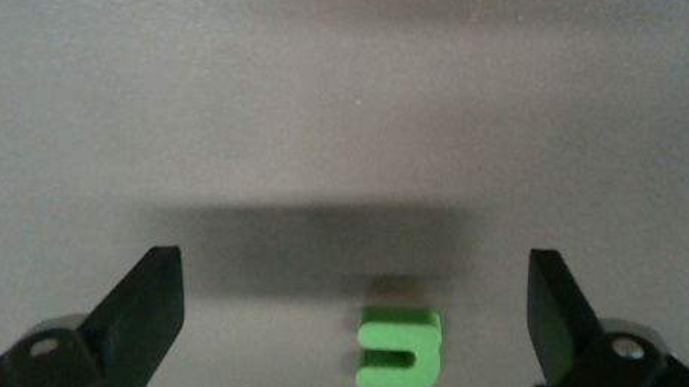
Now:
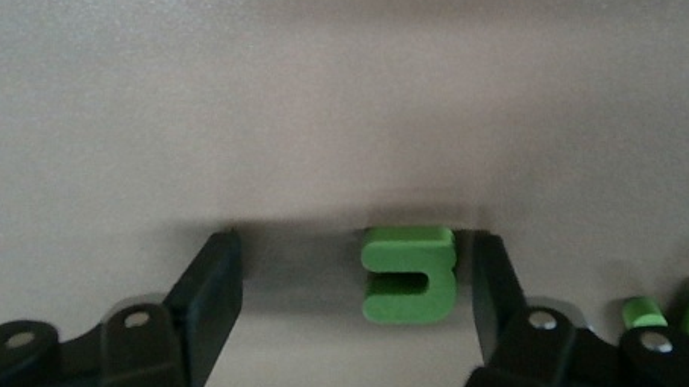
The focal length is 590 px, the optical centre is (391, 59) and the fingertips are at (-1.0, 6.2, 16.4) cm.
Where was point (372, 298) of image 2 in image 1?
[364, 370]
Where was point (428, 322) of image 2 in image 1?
out of view
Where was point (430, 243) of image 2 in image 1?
[419, 326]
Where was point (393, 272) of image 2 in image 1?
[384, 349]
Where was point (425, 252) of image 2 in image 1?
[414, 334]
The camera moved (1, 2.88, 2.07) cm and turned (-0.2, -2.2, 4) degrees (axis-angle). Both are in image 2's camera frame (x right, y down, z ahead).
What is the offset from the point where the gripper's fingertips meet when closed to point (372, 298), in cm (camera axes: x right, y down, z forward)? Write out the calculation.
Match in image 1: (364, 370)
Lens distortion: small
Corrected for the turn = (364, 370) rotated by (0.2, 2.2, -4) degrees = (408, 368)
Parallax in y = 368 - 298 = 70 px
Pixels from centre = 368 - 59 = 309 px
Depth = (focal length × move down - pixels from centre × move ahead) / parallax = (590 × 2.88 - 309 × 2.07) / 70 = (1699.2 - 639.63) / 70 = 1059.57 / 70 = 15.1 cm
Right of the camera = (x - centre x) × depth / focal length = (372 - 391) × 15.1 / 590 = -0.5 cm
Down from the camera = (y - centre y) × depth / focal length = (298 - 59) × 15.1 / 590 = 6.1 cm
From the fingertips = (right, down, depth) - fingertips = (-0.5, 6.1, 15.1) - (-1.0, 6.2, 16.4) = (0.5, -0.1, -1.3) cm
Is that point where the fingertips would close? yes
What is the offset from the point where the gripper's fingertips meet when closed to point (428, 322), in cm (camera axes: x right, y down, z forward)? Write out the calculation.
Match in image 1: out of view, so can't triangulate
Depth ≈ 15.0 cm
Right of the camera = (x - centre x) × depth / focal length = (428 - 391) × 15.0 / 590 = 0.9 cm
Down from the camera = (y - centre y) × depth / focal length = (322 - 59) × 15.0 / 590 = 6.7 cm
From the fingertips = (right, down, depth) - fingertips = (0.9, 6.7, 15.0) - (-1.0, 6.2, 16.4) = (1.9, 0.5, -1.4) cm
Is that point where the fingertips would close? yes
